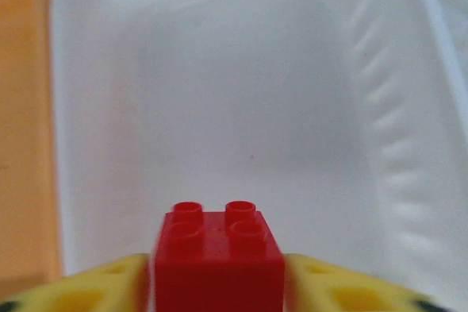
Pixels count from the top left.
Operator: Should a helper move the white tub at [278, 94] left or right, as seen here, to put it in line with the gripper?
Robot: Left
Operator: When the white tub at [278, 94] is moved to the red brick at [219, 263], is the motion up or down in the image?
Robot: Down
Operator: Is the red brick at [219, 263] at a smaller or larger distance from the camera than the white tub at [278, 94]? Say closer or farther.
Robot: Closer
